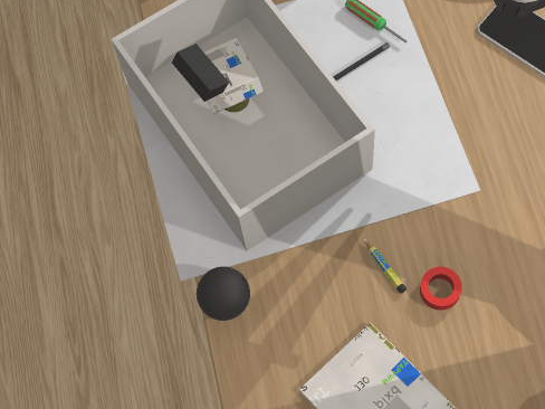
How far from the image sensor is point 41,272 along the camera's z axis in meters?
2.169

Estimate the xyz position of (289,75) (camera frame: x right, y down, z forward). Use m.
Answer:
(0.024, -0.178, 1.485)

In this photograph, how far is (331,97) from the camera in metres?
1.381

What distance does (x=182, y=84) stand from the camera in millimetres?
1489

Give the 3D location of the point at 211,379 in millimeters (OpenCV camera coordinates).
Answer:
(-115, 332, 2067)

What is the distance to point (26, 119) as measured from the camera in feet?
7.548

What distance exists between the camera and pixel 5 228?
7.247 ft

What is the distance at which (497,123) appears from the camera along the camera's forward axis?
1444 mm

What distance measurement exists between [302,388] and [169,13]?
509 millimetres

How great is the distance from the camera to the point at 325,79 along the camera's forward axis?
135.7 cm

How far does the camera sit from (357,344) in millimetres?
1332

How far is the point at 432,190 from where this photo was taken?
141.2 cm

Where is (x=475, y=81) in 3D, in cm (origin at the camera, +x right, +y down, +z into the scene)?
(27.9, -17.0, 147.0)
